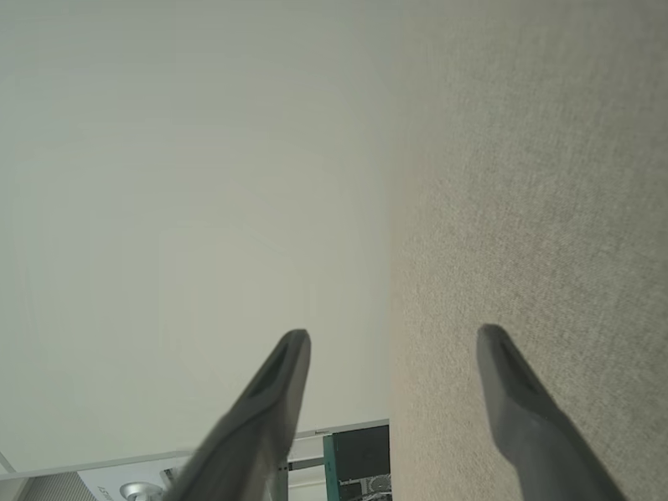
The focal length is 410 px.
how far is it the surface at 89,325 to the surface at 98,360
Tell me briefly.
90 mm
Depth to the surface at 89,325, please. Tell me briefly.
854 mm, roughly.
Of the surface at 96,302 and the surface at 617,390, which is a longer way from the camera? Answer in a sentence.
The surface at 96,302 is the farther one.
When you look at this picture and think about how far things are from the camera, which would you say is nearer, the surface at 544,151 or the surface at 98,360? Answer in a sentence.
That's the surface at 544,151.
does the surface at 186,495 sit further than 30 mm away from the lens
yes
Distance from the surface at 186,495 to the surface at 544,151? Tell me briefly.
~156 mm
